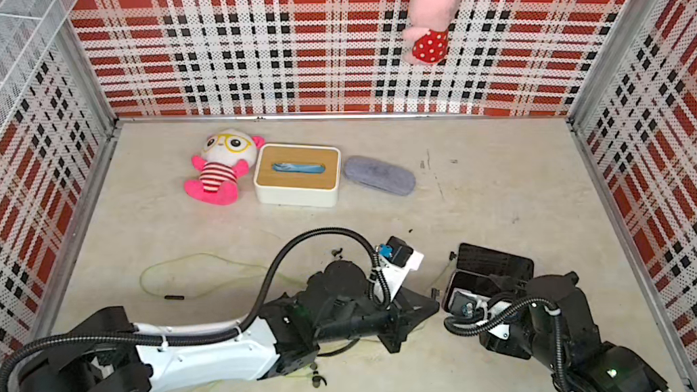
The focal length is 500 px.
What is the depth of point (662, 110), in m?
0.97
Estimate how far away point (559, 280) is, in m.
0.63
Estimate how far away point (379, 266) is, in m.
0.67
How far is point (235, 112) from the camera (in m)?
1.29
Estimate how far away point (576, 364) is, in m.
0.60
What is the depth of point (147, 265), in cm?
98.3
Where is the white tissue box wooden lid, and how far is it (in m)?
(299, 168), 1.100 m
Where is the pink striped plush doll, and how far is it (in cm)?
(227, 157), 107.5 cm
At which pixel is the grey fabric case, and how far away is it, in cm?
(371, 174), 108.3 cm
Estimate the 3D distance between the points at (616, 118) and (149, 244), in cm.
106.2
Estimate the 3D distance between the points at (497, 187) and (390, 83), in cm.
36.0
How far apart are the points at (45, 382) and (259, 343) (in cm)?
21.4
